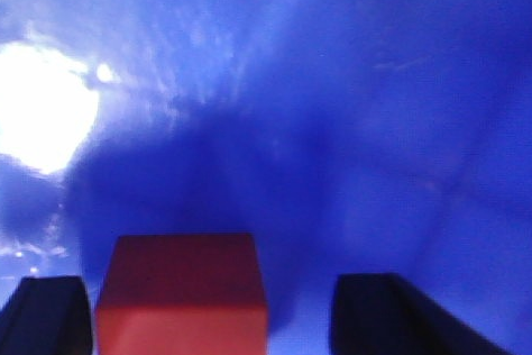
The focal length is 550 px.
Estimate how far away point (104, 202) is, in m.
0.149
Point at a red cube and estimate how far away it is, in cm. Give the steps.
Position in the image: (182, 353)
Endpoints: (97, 341), (266, 340)
Span in pixels = √((266 − 97)² + (341 − 340)²) = 169 px
Physical span ≈ 3.6 cm
Depth = focal length × physical span / span in pixels = 550 × 3.6 / 169 = 11.7 cm
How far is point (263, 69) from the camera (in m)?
0.143
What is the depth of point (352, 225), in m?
0.160
